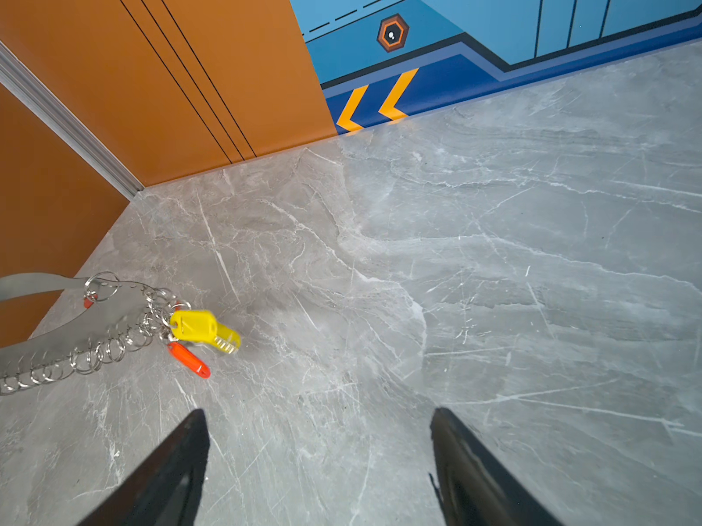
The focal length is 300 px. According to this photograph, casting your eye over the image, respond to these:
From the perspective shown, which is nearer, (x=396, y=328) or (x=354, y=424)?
(x=354, y=424)

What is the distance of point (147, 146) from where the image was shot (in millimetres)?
669

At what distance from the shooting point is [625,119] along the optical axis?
0.36m

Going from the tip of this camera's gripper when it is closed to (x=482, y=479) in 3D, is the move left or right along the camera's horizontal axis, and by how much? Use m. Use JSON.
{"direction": "right", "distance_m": 0.040}

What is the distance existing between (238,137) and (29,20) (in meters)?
0.42

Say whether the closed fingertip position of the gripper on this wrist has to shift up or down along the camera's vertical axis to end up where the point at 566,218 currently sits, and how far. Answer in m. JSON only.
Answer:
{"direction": "up", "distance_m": 0.090}

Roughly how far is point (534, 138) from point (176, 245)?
579mm

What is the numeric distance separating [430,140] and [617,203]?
23.0 centimetres

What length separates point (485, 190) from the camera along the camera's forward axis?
36.6cm

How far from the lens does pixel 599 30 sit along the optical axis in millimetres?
428

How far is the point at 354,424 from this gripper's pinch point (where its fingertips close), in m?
0.19

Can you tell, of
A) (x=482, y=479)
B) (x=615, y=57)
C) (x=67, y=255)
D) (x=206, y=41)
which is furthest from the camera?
(x=67, y=255)

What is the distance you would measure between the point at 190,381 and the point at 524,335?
1.161ft

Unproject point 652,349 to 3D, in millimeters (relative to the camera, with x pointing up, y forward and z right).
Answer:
(-57, 238, 212)

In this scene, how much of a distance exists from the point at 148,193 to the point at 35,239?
0.794 feet

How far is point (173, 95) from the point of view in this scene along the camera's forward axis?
1.839 ft

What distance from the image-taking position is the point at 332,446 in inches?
10.24

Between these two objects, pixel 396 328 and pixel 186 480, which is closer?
pixel 186 480

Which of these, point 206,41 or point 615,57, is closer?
point 615,57

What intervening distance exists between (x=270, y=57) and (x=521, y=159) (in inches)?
16.58

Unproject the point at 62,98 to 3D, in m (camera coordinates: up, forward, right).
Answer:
(0.350, 0.591, -0.656)

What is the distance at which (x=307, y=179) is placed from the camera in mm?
502

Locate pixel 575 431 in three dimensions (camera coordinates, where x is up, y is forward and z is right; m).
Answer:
(-0.107, 0.224, 0.151)

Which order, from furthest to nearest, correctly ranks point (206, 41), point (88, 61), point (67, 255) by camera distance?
point (67, 255) > point (88, 61) > point (206, 41)

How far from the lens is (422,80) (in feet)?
1.63

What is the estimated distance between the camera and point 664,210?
291 mm

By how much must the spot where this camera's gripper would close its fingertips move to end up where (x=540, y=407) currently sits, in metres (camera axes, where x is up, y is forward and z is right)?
(-0.051, 0.141, 0.148)
